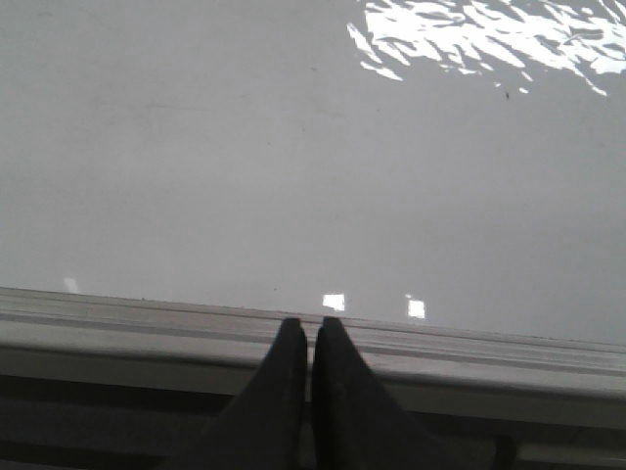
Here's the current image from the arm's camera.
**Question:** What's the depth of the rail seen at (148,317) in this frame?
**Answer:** 17.4 cm

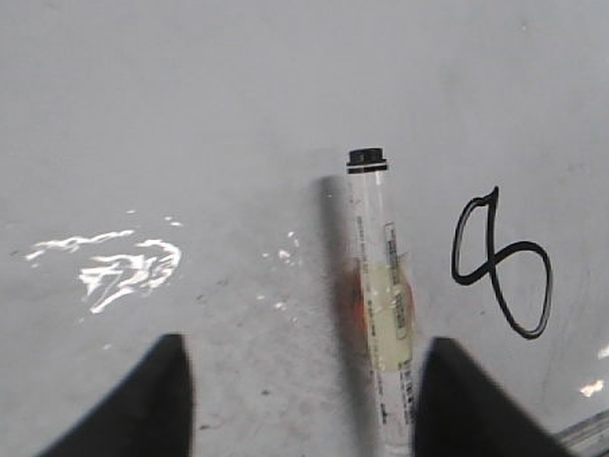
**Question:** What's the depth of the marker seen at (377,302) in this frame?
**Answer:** 25.3 cm

